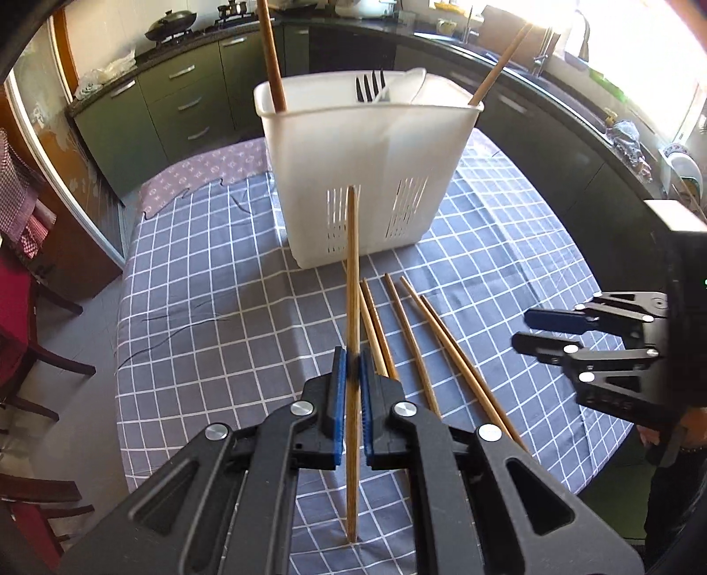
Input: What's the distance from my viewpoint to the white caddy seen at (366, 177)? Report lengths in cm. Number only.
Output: 17.0
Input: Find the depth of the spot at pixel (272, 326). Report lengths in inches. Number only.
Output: 9.0
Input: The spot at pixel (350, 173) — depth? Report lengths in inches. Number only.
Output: 6.4
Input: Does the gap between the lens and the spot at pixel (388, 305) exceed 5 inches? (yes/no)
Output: yes
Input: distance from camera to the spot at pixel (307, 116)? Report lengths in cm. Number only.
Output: 11.6
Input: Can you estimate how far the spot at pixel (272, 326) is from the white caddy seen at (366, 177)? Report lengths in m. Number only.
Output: 0.143
